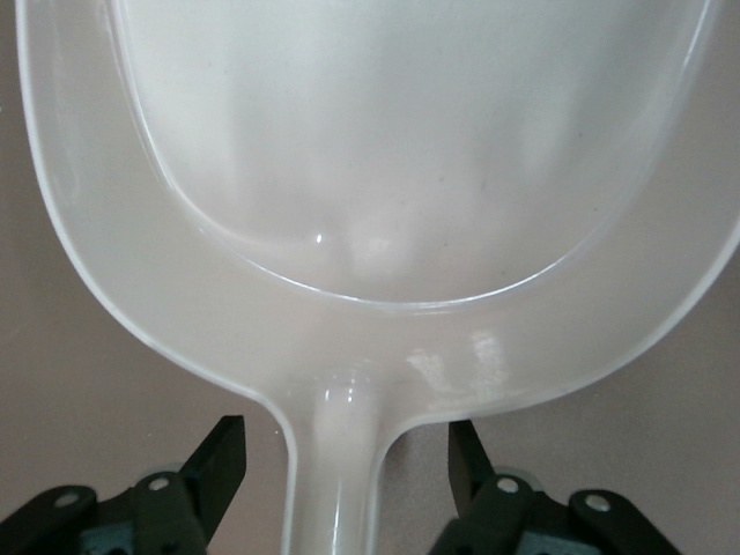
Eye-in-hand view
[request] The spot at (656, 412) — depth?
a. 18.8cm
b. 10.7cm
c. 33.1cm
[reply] a
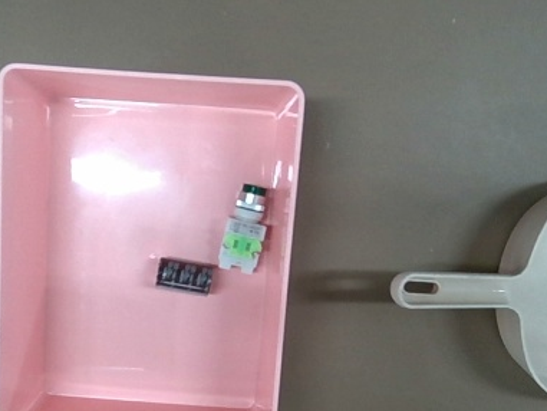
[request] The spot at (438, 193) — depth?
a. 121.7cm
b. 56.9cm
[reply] b
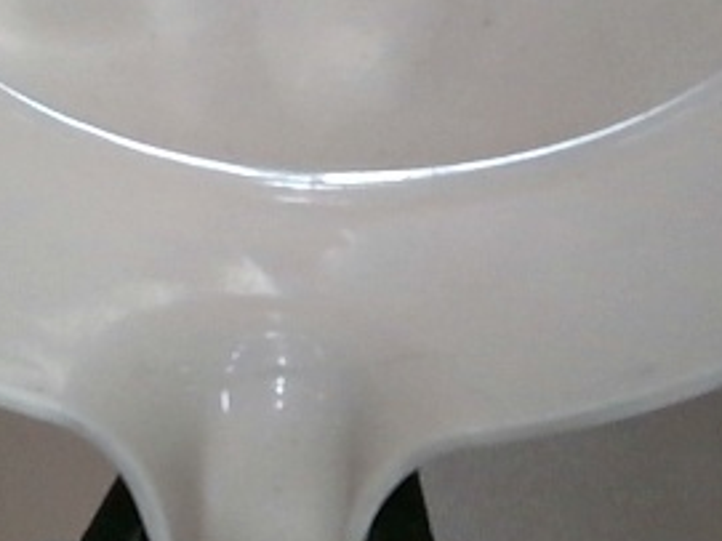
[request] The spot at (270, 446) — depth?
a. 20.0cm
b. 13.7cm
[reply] b
